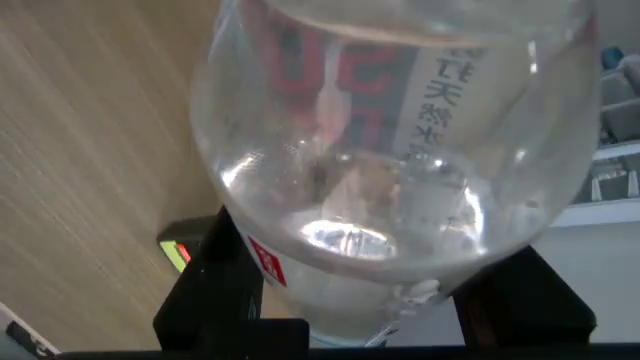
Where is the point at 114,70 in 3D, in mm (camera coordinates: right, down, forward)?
(-217, -112, 346)

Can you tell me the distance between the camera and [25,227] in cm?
26.7

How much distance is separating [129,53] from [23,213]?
0.196 metres

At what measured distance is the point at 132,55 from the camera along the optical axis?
1.194 feet

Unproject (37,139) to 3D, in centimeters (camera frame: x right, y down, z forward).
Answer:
(-24.5, -3.2, 28.3)

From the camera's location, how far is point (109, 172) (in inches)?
12.75

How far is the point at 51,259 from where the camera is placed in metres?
0.276

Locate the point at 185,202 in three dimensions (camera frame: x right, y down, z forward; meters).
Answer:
(-0.157, 0.031, 0.385)

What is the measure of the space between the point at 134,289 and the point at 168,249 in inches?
1.91

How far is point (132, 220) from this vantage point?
333mm

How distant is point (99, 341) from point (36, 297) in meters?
0.067

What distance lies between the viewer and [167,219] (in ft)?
1.192

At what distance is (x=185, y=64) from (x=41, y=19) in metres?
0.146

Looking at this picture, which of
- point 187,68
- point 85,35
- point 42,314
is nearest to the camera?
point 42,314

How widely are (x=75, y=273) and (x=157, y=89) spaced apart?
8.35 inches

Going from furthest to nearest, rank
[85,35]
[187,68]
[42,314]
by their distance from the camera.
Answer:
[187,68], [85,35], [42,314]

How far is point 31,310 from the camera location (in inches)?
10.30

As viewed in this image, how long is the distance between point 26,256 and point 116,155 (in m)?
0.115

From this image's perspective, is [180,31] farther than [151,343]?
Yes

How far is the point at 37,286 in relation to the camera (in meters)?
0.266

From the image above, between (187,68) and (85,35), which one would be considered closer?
(85,35)

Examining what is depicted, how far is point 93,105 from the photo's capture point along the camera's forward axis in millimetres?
323
